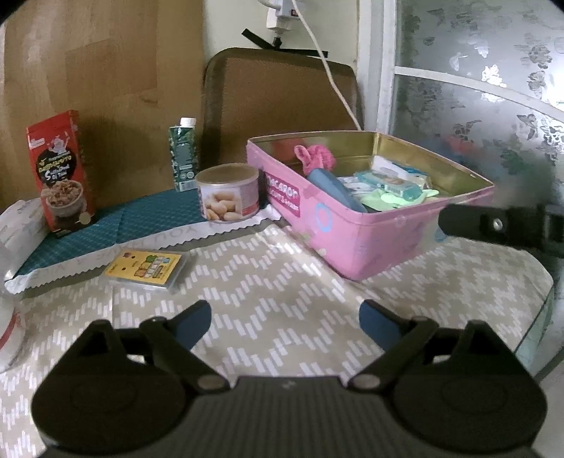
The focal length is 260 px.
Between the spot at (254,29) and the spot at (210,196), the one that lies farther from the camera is the spot at (254,29).
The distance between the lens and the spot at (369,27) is 18.7 in.
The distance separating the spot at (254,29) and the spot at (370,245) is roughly 19.4 in.
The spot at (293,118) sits 20.1 in from the camera.
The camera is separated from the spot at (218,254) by 10.4 in.
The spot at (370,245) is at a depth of 8.5 in.
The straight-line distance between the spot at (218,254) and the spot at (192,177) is 9.0 in.
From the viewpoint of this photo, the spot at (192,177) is 16.9 in away.
